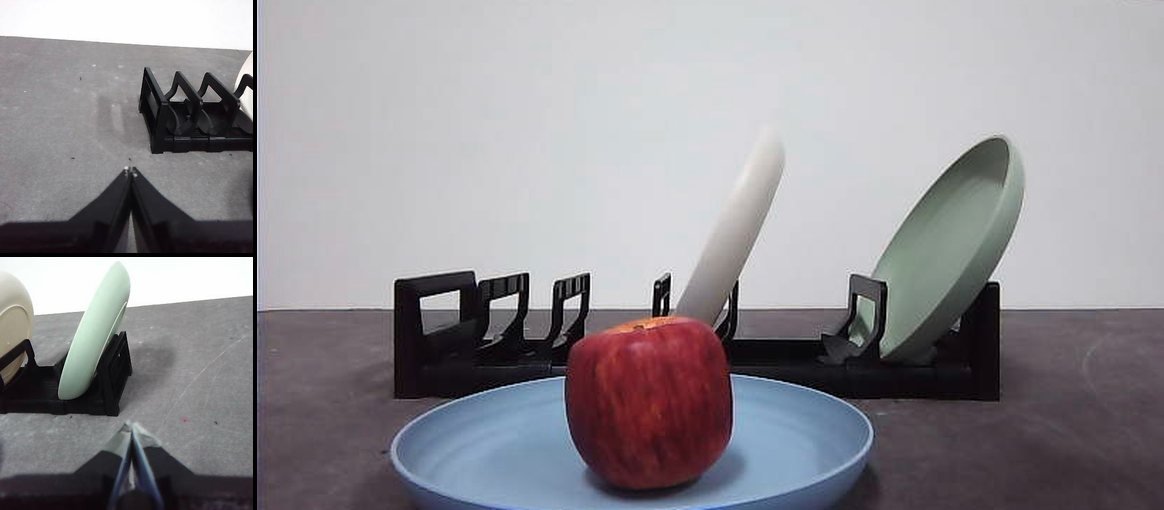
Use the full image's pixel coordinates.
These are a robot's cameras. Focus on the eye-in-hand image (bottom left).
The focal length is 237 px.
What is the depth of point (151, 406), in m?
0.335
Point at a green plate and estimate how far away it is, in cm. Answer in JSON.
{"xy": [94, 336], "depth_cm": 24.2}
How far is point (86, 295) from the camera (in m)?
0.758
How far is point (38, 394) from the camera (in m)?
0.389
